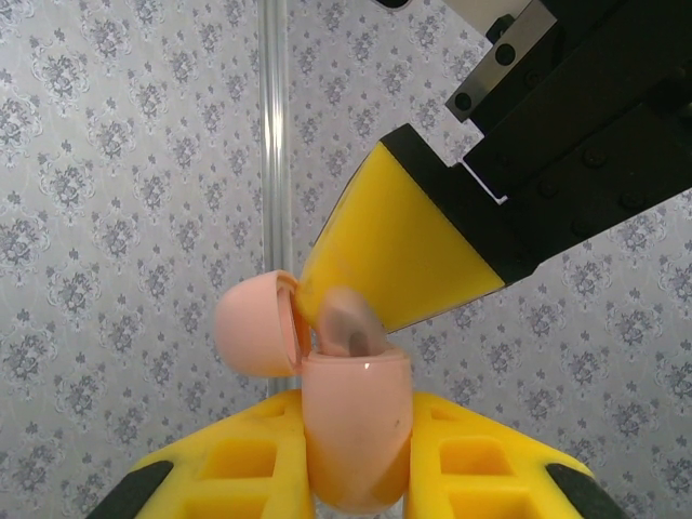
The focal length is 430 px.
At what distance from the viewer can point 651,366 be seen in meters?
0.567

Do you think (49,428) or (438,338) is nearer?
(49,428)

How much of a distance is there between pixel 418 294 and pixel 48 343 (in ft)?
1.760

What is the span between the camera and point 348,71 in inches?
29.57

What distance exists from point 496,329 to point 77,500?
616 mm

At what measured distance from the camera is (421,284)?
0.119 metres

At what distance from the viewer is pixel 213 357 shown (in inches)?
28.32

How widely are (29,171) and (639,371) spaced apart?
80.5 cm

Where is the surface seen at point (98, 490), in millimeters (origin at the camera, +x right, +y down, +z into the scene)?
(-329, 300, 547)

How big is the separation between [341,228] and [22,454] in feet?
1.833

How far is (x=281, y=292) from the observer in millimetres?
91

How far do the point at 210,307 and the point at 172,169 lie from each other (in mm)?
231

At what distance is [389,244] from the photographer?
0.386 ft

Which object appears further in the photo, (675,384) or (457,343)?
(457,343)

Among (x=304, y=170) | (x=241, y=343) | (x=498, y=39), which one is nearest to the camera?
(x=241, y=343)

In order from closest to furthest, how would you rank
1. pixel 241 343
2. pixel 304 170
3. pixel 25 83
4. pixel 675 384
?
pixel 241 343 → pixel 25 83 → pixel 675 384 → pixel 304 170

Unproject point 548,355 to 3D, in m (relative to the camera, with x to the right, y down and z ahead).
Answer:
(0.294, 0.141, 0.628)

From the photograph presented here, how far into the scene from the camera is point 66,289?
51.0cm

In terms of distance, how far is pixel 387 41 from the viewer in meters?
0.713

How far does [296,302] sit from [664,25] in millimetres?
100

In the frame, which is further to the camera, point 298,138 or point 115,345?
point 298,138

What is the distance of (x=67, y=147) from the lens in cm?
50.7

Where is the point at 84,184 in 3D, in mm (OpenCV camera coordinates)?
(-333, -95, 526)
